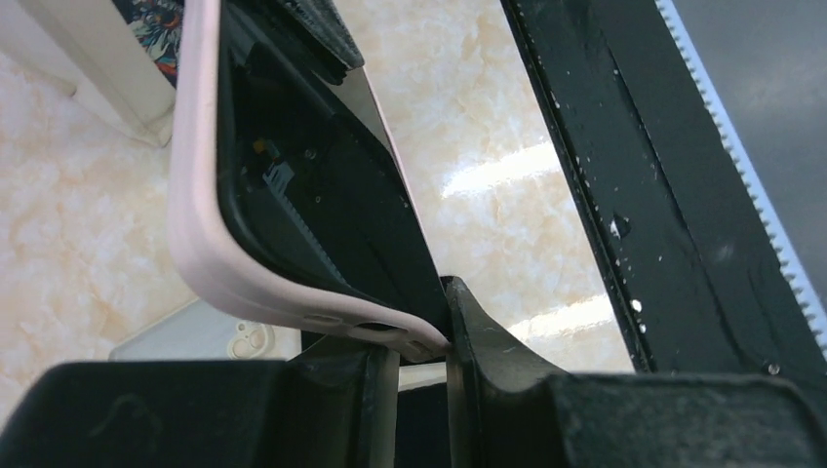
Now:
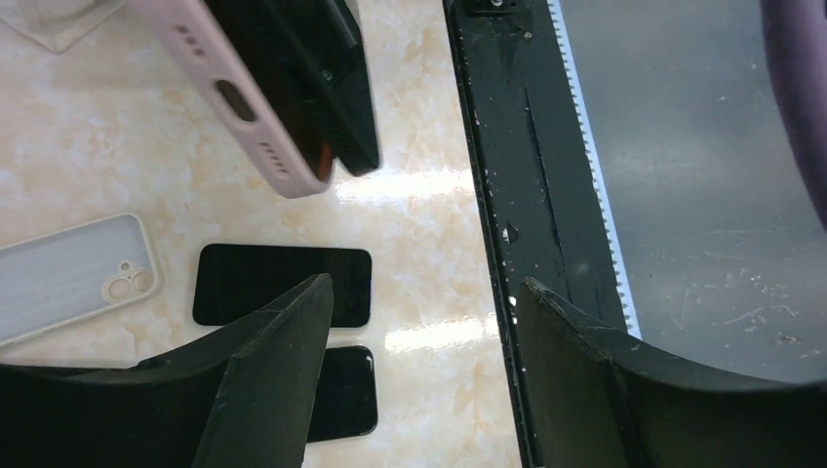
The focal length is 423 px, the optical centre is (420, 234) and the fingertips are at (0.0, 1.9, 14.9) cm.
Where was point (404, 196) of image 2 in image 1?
[487, 208]
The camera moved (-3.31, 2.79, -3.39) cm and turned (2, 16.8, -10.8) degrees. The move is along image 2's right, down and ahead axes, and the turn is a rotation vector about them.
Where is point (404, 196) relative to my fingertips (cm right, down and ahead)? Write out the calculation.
In image 1: (487, 208)
Lens distortion: small
With the camera's turn undone = (487, 208) rotated by (-2, -16.8, 10.8) degrees = (365, 224)
Parallax in x = 365 − 404 = -39 px
Pixels from centre = 365 − 420 = -55 px
Depth = (focal length × move right − pixels from centre × move ahead) ÷ parallax = (423 × (-3.31) − (-55) × (-3.39)) ÷ (-39) = (-1400.13 − 186.45) ÷ (-39) = -1586.58 ÷ (-39) = 40.7 cm
Right of the camera = (x − centre x) × depth ÷ focal length = (404 − 420) × 40.7 ÷ 423 = -1.5 cm
Down from the camera = (y − centre y) × depth ÷ focal length = (196 − 234) × 40.7 ÷ 423 = -3.7 cm
Offset = (right, down, depth) − fingertips = (-1.5, -3.7, 40.7) − (0.0, 1.9, 14.9) = (-1.5, -5.6, 25.8) cm
Would the fingertips close on that exact spot? no
